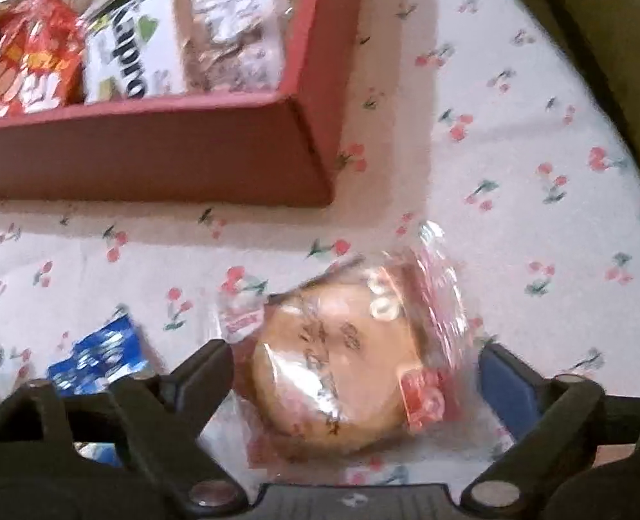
### Which one is deeper in the image, point (219, 422) or point (510, 51)?
point (510, 51)

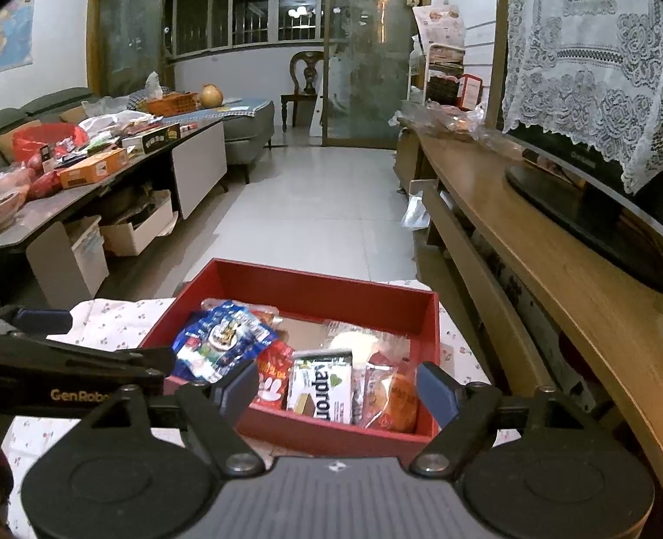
### Which one is deeper in the image, point (438, 219) or point (430, 320)?
point (438, 219)

